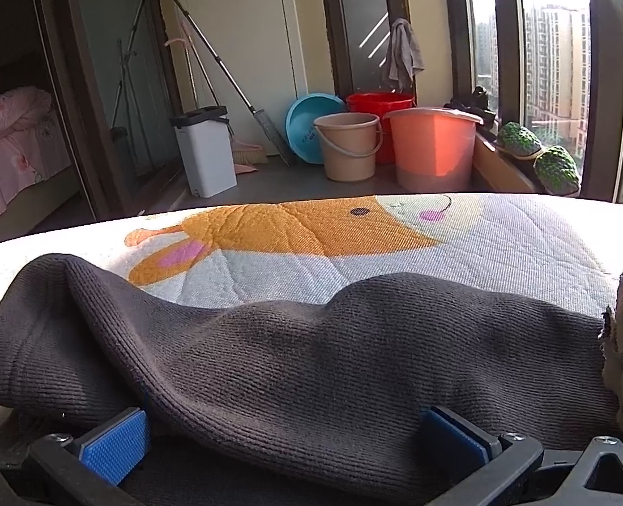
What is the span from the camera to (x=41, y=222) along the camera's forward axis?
177.4 centimetres

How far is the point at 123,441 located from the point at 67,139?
1.528 metres

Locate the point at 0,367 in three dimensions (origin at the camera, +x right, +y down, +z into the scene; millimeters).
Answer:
(-107, 36, 112)

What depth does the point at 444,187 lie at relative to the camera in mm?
1603

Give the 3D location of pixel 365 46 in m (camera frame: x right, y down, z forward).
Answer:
(0.289, -1.076, 1.989)

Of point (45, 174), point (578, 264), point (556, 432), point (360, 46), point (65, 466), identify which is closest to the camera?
point (65, 466)

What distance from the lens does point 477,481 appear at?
0.221ft

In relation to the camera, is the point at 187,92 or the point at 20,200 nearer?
the point at 20,200

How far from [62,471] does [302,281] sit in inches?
7.43

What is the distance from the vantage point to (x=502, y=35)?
51.26 inches

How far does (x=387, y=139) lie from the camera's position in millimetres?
1803

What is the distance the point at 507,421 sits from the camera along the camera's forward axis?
113 mm

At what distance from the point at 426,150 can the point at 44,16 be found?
1481 millimetres

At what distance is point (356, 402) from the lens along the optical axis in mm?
120

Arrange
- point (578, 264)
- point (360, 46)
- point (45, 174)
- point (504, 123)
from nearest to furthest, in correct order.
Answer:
point (578, 264), point (504, 123), point (45, 174), point (360, 46)

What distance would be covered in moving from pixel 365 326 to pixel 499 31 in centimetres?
160.8

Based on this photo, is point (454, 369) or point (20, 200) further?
point (20, 200)

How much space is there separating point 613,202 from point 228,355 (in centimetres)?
105.6

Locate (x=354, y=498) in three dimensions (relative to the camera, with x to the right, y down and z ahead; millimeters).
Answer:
(14, 73, 110)

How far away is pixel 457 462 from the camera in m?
0.096

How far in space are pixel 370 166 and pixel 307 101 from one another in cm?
49.3

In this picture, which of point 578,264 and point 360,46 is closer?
point 578,264

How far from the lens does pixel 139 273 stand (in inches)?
11.05
